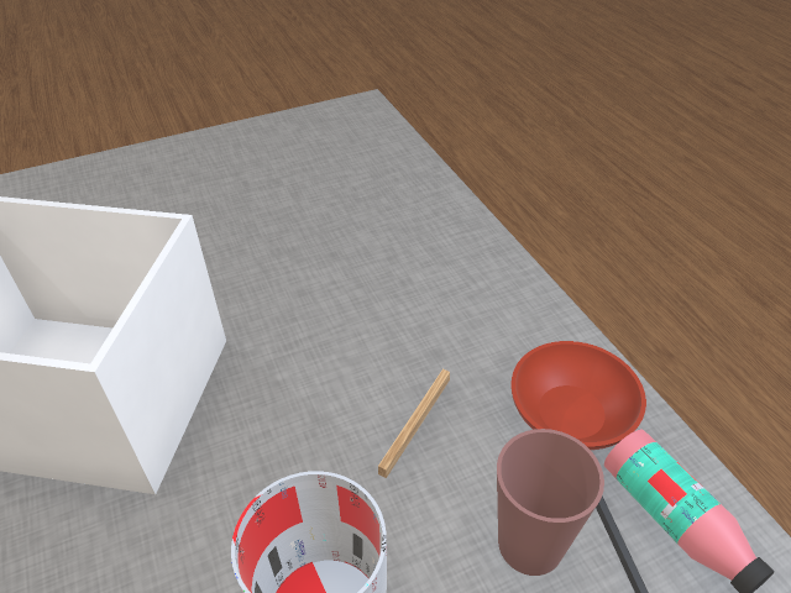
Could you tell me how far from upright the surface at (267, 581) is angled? 4°
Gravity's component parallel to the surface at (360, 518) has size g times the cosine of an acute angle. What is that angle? 1°
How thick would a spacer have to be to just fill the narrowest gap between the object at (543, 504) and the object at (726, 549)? 6cm
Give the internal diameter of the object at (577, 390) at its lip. 11cm
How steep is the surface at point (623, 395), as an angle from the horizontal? 49°
